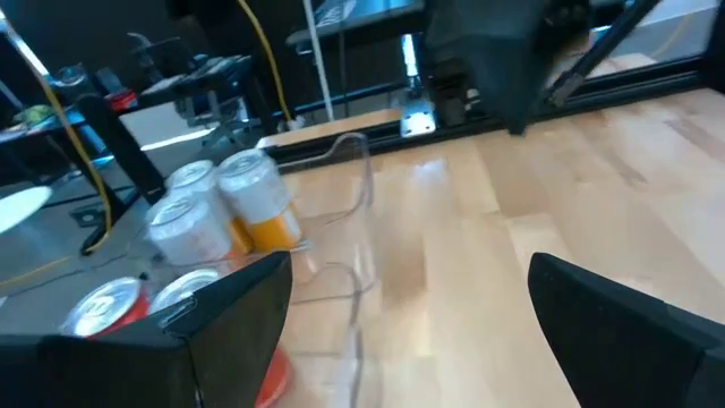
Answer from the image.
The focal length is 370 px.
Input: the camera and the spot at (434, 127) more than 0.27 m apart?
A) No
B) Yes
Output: B
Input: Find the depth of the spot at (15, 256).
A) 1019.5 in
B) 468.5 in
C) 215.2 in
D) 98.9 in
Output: D
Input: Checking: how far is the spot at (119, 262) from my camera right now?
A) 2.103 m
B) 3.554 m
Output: A
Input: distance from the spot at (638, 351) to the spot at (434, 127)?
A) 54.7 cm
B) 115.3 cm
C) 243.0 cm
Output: A
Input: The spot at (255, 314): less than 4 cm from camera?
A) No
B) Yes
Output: A
